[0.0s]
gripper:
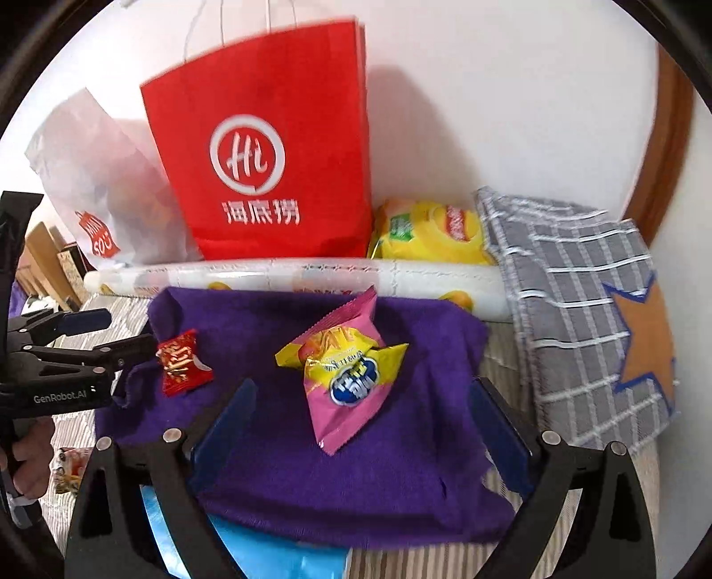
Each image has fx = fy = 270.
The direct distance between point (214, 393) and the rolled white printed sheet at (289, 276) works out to 5.4 inches.
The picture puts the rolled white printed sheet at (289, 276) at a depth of 10.3 inches.
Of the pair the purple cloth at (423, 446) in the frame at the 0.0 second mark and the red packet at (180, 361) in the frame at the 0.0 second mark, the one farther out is the red packet.
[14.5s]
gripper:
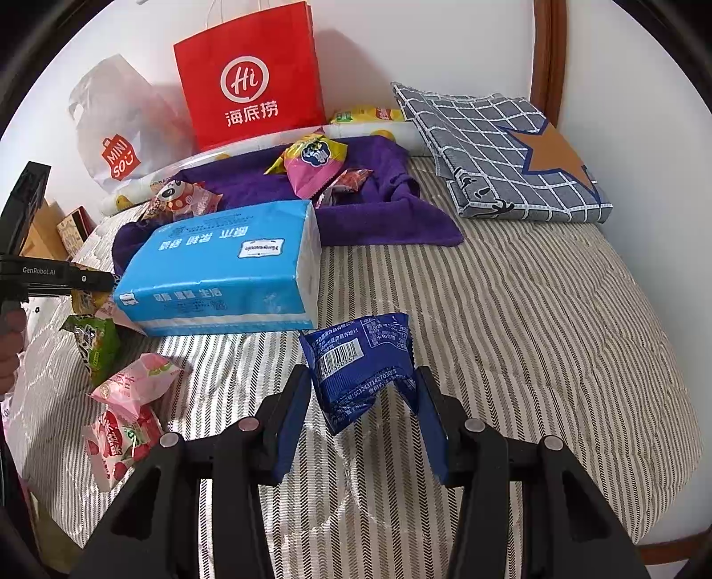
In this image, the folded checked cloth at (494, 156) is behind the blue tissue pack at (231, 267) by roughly 5.7 inches.
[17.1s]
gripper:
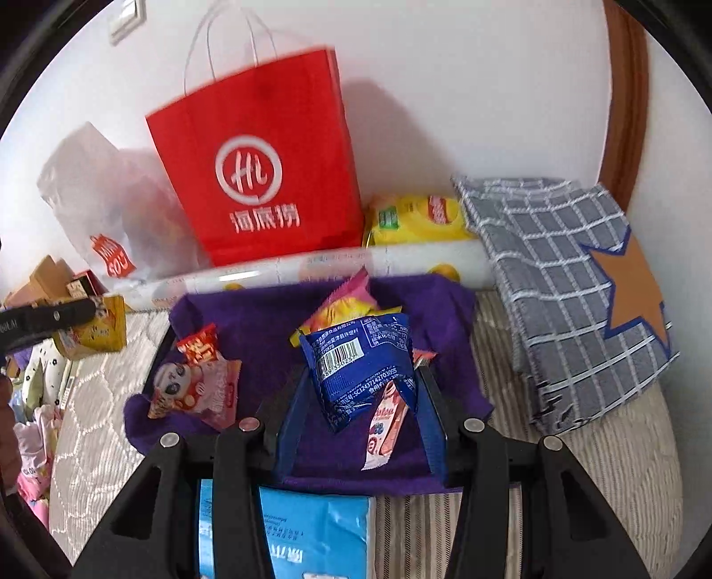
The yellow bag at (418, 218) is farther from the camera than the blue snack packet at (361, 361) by 9.5 inches.
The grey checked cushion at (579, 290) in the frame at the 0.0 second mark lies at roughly 9.0 inches from the camera.
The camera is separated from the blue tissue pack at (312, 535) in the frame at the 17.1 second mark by 4.6 inches.
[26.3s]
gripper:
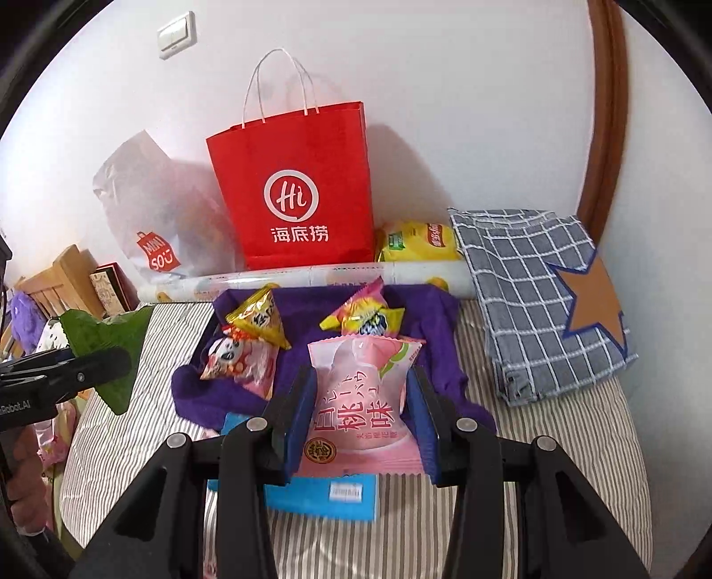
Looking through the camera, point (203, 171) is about 17.0 inches away.
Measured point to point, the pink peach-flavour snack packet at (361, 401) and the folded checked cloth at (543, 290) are 14.5 inches apart.
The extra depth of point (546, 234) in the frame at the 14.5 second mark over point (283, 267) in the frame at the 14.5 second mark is 4.1 inches.
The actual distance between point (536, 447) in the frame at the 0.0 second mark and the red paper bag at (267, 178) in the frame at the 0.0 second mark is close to 10.9 inches.
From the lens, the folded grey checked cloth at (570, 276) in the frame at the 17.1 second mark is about 9.7 inches away.
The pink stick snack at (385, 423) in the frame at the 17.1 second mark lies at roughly 7.5 inches from the camera.
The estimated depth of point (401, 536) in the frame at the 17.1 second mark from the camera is 6.0 inches.
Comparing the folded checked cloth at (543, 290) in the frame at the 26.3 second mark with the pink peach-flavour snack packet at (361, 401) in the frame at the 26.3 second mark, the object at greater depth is the folded checked cloth.
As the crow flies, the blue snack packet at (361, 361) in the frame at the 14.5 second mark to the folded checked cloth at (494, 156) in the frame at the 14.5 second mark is 13.1 inches.
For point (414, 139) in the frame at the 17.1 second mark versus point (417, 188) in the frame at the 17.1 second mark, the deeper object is point (417, 188) in the frame at the 17.1 second mark.
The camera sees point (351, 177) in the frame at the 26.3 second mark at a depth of 13.3 inches.
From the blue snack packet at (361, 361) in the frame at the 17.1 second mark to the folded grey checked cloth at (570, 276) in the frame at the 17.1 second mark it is 11.0 inches.
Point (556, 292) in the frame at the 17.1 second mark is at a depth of 9.3 inches.
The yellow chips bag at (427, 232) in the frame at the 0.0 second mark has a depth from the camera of 12.1 inches.
